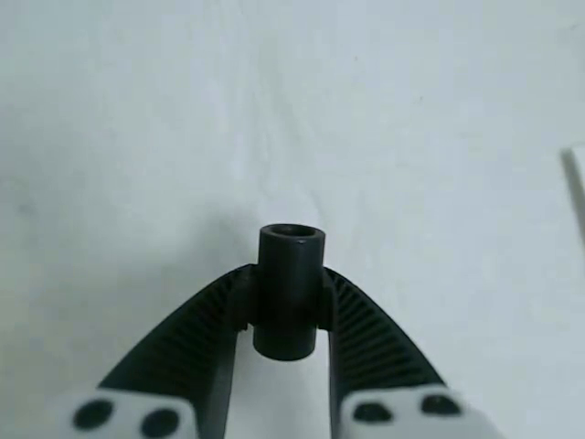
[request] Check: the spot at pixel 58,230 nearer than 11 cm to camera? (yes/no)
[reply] No
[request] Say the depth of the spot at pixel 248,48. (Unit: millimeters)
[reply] About 165 mm
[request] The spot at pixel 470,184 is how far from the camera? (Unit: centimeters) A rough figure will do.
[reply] About 16 cm
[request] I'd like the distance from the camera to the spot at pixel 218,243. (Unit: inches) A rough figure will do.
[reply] About 6 in
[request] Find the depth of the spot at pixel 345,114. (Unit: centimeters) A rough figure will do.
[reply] About 16 cm
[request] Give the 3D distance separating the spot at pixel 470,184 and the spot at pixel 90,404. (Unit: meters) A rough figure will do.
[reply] About 0.14 m
